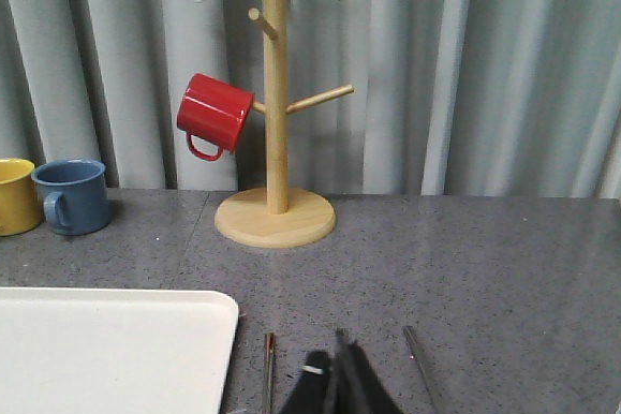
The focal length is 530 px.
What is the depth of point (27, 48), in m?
0.631
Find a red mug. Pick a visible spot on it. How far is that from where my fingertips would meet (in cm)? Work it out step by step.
Where the fingertips would meet: pixel (341, 390), depth ≈ 11.7 cm
Red mug: pixel (216, 107), depth ≈ 56.9 cm
Forward = object depth − fingertip depth = 56.9 − 11.7 = 45.2 cm
Right of the fingertips ≈ -12.3 cm
Down from the fingertips ≈ -17.9 cm
Straight-line distance = √(forward² + right² + down²) = √(45.2² + (-12.3)² + (-17.9)²) = 50.1 cm
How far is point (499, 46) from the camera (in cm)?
66.2
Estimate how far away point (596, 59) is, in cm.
66.6
